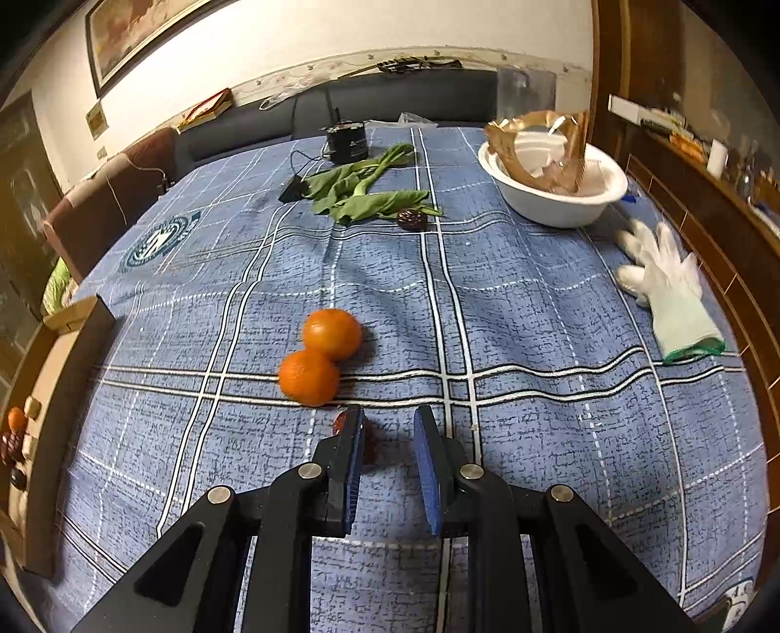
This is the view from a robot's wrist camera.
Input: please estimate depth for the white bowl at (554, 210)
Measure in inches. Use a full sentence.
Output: The estimated depth of the white bowl at (554, 210) from the camera is 8.0 in.
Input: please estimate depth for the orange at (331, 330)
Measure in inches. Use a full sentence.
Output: The estimated depth of the orange at (331, 330) from the camera is 6.2 in.
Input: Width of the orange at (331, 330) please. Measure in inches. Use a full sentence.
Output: The orange at (331, 330) measures 1.3 in across.
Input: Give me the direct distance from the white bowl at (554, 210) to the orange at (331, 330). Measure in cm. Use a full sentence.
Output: In the real scene, the white bowl at (554, 210) and the orange at (331, 330) are separated by 20.0 cm, point to point.
